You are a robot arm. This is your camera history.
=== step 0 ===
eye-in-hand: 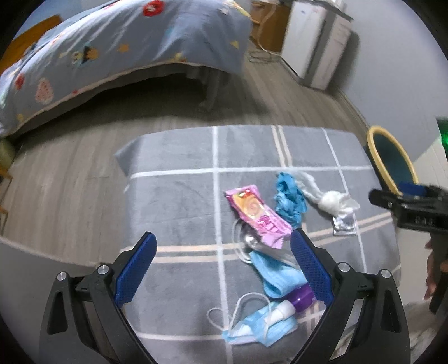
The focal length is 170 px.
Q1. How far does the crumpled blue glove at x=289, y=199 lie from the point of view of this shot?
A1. About 22.5 centimetres.

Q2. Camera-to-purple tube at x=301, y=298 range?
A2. About 15.9 centimetres.

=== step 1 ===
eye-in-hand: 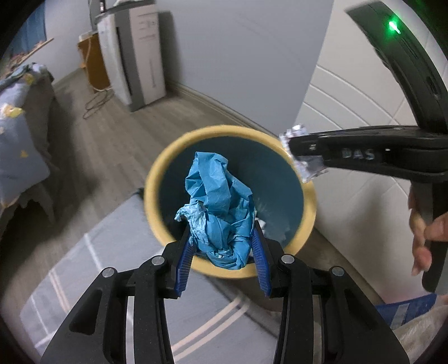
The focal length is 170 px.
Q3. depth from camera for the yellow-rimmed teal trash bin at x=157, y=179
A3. About 24.5 centimetres.

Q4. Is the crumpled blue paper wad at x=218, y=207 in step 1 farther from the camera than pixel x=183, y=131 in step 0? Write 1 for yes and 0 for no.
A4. 0

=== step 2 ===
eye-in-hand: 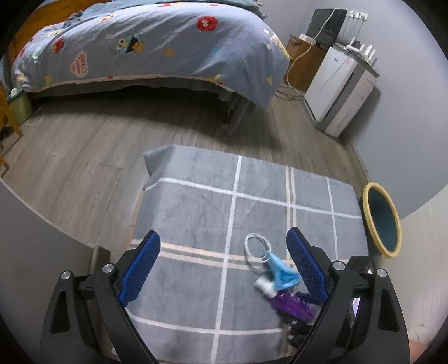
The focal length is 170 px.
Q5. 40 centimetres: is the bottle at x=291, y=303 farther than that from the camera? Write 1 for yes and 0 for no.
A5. 0

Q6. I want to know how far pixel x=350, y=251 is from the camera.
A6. About 30.5 centimetres.

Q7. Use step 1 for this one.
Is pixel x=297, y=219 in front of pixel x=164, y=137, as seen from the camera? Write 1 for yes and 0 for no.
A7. 1

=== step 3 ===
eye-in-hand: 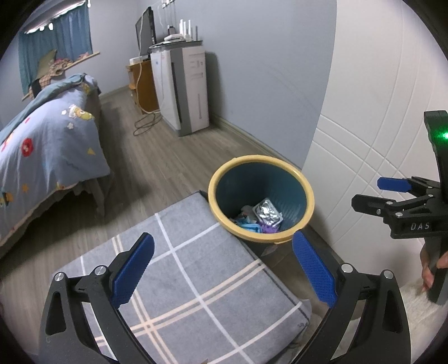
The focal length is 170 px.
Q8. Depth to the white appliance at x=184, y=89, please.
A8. About 86.3 centimetres.

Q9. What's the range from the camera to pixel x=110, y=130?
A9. About 122.1 centimetres.

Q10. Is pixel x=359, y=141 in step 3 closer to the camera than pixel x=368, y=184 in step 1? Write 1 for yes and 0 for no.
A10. 0

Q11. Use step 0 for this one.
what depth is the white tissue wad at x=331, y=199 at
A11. About 23.1 centimetres.

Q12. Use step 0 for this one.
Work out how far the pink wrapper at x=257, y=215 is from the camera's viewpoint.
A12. About 20.8 centimetres.

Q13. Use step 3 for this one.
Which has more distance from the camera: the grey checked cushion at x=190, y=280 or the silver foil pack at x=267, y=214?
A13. The silver foil pack.

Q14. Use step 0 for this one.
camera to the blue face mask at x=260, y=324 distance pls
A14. About 14.3 centimetres.

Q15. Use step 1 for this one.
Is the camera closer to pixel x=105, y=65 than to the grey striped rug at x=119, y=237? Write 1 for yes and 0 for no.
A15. 0

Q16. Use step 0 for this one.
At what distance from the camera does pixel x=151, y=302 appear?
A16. About 17.2 centimetres.

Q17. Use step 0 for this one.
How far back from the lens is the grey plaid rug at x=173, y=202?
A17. About 24.2 centimetres.

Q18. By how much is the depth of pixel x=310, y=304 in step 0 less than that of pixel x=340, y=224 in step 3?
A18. 31.4 centimetres.

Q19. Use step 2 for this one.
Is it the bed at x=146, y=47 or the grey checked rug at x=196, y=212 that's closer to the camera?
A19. The grey checked rug.

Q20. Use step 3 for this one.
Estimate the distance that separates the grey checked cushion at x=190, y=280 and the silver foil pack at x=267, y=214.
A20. About 34.7 centimetres.

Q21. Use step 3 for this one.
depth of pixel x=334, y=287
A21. About 5.6 centimetres.

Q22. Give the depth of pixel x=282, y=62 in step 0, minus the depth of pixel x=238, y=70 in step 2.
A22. 48.6 centimetres.

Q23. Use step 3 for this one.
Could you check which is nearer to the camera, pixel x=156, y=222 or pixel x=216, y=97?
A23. Pixel x=156, y=222.

